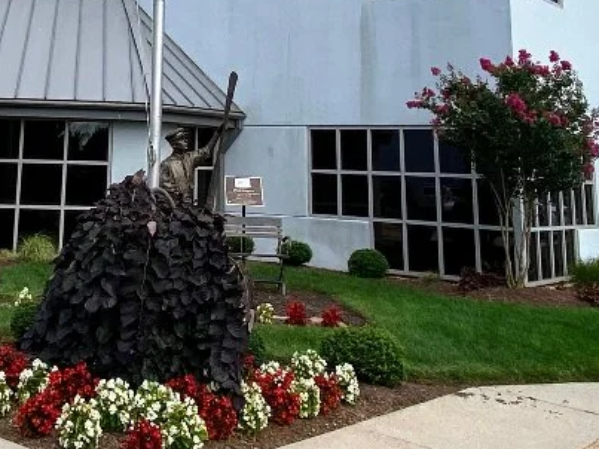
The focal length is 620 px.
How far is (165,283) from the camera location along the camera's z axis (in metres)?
4.61

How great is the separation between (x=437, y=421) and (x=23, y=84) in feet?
36.1

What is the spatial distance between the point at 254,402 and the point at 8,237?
10135 millimetres

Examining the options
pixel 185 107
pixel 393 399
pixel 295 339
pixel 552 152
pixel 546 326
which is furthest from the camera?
pixel 185 107

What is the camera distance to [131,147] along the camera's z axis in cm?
1311

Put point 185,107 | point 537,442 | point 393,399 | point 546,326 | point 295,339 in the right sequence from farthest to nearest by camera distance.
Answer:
point 185,107, point 546,326, point 295,339, point 393,399, point 537,442

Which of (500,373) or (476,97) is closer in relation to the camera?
(500,373)

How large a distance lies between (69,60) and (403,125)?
7.52m

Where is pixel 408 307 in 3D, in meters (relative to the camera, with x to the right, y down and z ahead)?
(1.56, 1.23, 9.47)

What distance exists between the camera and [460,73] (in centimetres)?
1229

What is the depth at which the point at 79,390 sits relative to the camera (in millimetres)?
4360

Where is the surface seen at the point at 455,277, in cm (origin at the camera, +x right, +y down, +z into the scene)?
(301, 105, 1276)

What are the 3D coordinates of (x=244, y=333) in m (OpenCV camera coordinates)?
(-0.45, 0.86, 4.87)

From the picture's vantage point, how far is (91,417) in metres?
3.96

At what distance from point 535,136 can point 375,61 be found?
13.5ft

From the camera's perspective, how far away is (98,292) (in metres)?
4.60

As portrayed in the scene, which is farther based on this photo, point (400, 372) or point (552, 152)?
point (552, 152)

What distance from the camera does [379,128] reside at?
44.5 ft

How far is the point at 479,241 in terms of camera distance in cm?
1247

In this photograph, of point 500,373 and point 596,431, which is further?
point 500,373

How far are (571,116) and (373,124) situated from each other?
3.81 meters

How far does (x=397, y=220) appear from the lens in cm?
1336

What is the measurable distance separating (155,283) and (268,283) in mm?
6199
